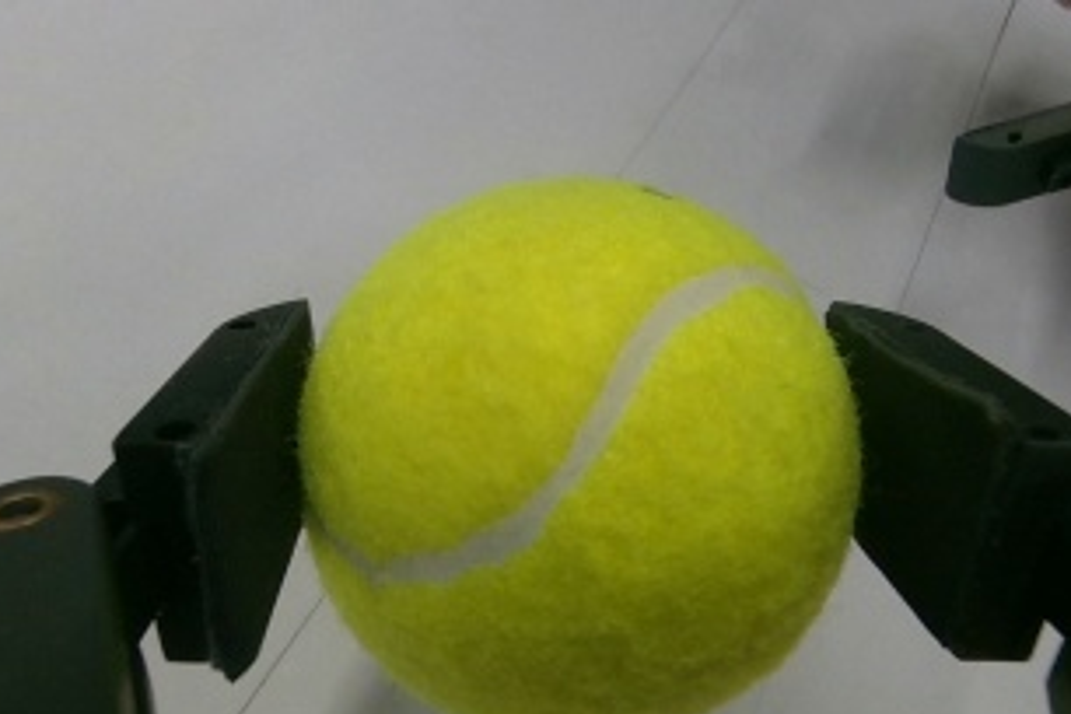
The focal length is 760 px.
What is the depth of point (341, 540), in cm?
8.9
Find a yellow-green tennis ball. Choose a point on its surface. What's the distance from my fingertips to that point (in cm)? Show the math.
Where the fingertips would meet: at (551, 387), depth: about 10.8 cm
Yellow-green tennis ball: at (582, 425), depth: about 7.5 cm
Forward = object depth - fingertip depth = 7.5 - 10.8 = -3.3 cm
Right of the fingertips: about 0.2 cm
Down from the fingertips: about 0.5 cm
Total distance = sqrt(forward^2 + right^2 + down^2) = sqrt((-3.3)^2 + 0.2^2 + 0.5^2) = 3.3 cm
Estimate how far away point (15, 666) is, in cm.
5.5
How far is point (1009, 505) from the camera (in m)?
0.077
